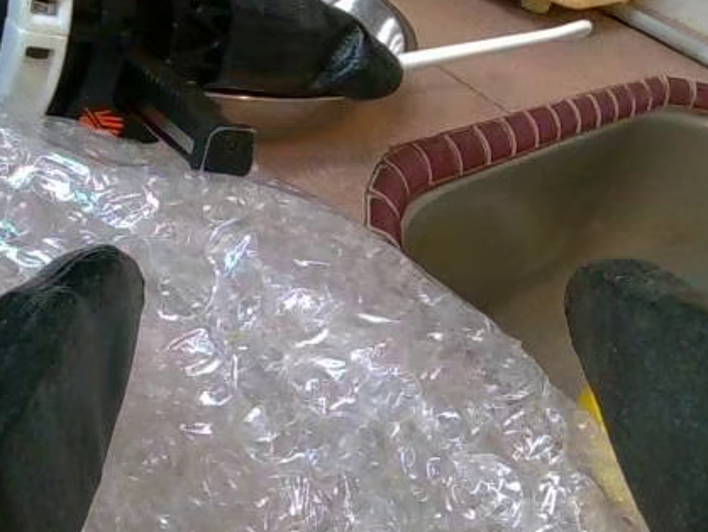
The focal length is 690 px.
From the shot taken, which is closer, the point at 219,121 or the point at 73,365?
the point at 73,365

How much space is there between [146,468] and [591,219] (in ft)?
1.149

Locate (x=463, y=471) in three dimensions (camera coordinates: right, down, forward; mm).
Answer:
(17, 32, 110)

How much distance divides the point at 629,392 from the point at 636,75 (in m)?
0.338

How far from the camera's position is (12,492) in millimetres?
58

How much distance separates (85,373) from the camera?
7.4 cm

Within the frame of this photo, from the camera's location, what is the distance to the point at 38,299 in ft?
0.233

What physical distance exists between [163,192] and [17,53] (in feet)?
0.127

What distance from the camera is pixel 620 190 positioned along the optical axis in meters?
0.398

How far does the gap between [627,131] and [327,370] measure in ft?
1.007

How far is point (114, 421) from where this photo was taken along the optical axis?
85 millimetres

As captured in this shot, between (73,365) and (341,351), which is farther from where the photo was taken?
(341,351)

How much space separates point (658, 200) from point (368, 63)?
26.1 cm

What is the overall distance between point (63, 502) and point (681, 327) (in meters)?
0.070

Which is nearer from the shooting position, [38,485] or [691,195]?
[38,485]

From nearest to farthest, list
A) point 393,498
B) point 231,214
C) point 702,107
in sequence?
1. point 393,498
2. point 231,214
3. point 702,107

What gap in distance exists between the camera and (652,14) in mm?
462

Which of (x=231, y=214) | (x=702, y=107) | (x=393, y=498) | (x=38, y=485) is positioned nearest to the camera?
(x=38, y=485)

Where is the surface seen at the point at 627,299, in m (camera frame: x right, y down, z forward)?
(0.035, 0.004, 0.090)

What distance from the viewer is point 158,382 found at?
10.9 cm

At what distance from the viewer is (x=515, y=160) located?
0.298 m

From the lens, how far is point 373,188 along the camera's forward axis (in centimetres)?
23.0

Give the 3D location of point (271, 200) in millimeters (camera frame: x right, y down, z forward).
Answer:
(-17, -13, 135)
